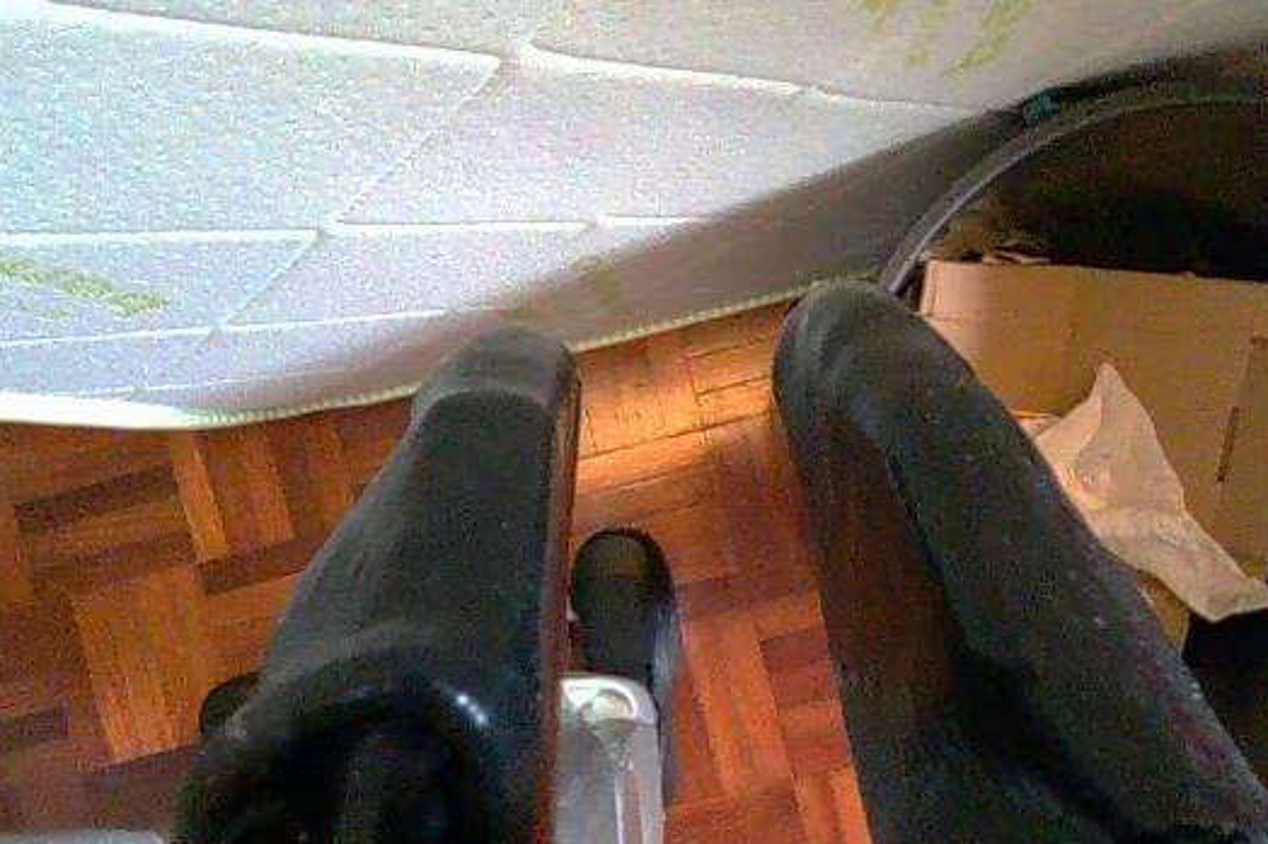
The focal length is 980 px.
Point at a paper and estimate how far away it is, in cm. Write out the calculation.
Pixel: (1104, 453)
Edges: (1077, 409), (1221, 618)
Span in pixels = √((1221 − 1077)² + (618 − 409)²) = 254 px
Physical span ≈ 12.2 cm
Depth = focal length × physical span ÷ span in pixels = 980 × 12.2 ÷ 254 = 47.1 cm
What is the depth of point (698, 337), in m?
0.691
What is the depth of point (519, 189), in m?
0.332
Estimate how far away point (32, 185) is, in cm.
23.1
